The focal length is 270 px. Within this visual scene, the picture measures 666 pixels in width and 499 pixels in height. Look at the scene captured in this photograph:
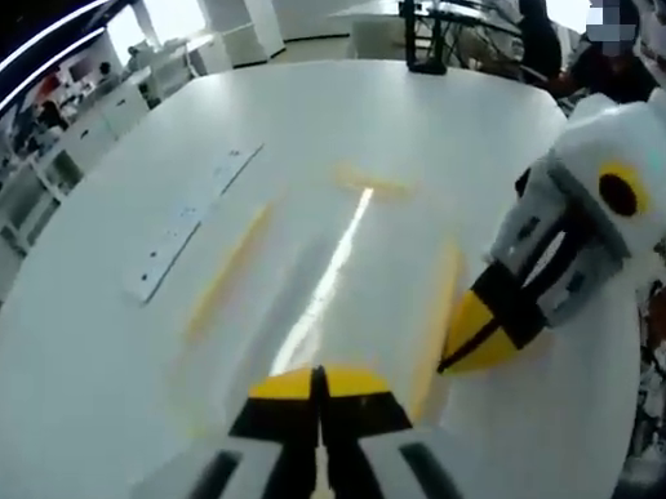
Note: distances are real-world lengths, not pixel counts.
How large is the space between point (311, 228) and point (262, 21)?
4686mm

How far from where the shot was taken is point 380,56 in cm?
207.2

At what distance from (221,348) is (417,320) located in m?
0.174

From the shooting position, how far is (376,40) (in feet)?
6.236

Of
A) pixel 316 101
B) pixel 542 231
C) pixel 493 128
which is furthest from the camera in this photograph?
pixel 316 101

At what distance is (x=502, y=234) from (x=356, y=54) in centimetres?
273.6

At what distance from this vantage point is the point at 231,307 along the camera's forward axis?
24.4cm

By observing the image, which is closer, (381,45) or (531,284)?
(531,284)

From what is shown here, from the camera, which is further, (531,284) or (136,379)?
(136,379)

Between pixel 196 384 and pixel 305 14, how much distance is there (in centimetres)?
530.0

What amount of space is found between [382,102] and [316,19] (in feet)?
15.772

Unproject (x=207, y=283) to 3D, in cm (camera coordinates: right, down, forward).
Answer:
(-13.2, 3.6, 26.3)

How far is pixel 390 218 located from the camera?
0.280 meters

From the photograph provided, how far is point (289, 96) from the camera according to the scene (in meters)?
0.514

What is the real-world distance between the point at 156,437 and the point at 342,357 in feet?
0.642

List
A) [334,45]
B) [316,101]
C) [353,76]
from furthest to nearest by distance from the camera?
[334,45], [353,76], [316,101]

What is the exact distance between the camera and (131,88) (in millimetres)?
1533

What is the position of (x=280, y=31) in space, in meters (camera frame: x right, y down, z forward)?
(-0.885, -4.008, 3.745)

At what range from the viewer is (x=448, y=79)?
494 mm

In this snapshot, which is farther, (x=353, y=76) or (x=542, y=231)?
(x=353, y=76)

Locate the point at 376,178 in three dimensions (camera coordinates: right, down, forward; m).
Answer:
(0.053, -0.085, 0.318)

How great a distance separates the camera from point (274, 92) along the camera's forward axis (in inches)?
21.37

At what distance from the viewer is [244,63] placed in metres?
3.438
